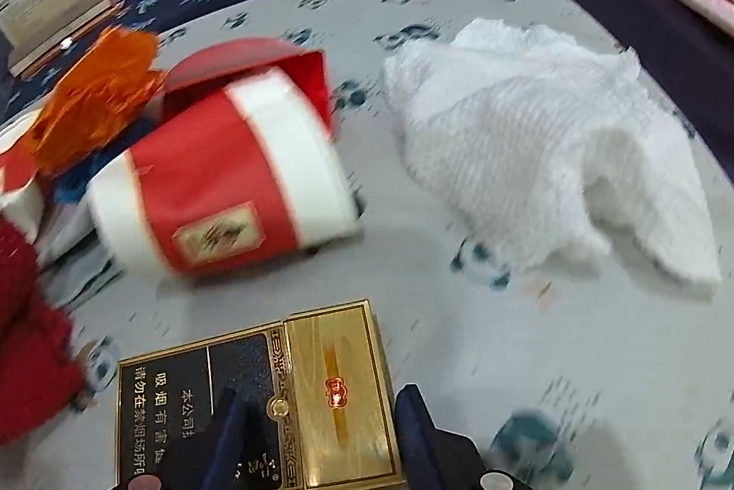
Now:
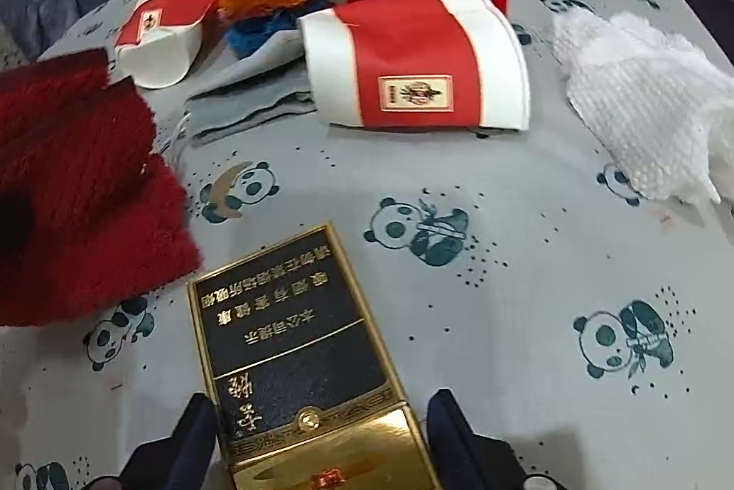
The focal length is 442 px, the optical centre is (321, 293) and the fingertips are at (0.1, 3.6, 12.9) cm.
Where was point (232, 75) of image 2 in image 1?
[61, 245]
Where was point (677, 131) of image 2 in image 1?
[532, 186]
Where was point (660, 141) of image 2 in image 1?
[515, 202]
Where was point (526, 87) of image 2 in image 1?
[341, 182]
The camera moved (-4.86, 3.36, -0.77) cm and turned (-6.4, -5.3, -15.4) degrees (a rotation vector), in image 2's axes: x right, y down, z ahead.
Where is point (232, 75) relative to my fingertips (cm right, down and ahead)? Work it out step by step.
Same point in image 1: (61, 245)
Lens distortion: too large to triangulate
Depth ≈ 19.1 cm
Right of the camera ≈ -4.3 cm
Down from the camera ≈ -10.5 cm
From the fingertips = (right, down, depth) - fingertips = (-4.3, -10.5, 19.1) - (0.1, 3.6, 12.9) = (-4.4, -14.1, 6.2) cm
Between the fingers? no
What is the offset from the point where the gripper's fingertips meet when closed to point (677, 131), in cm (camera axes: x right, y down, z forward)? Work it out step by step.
Same point in image 1: (532, 186)
Lens distortion: too large to triangulate
Depth ≈ 11.0 cm
Right of the camera ≈ 12.6 cm
Down from the camera ≈ -5.7 cm
From the fingertips = (right, down, depth) - fingertips = (12.6, -5.7, 11.0) - (0.1, 3.6, 12.9) = (12.5, -9.3, -1.9) cm
Between the fingers? no
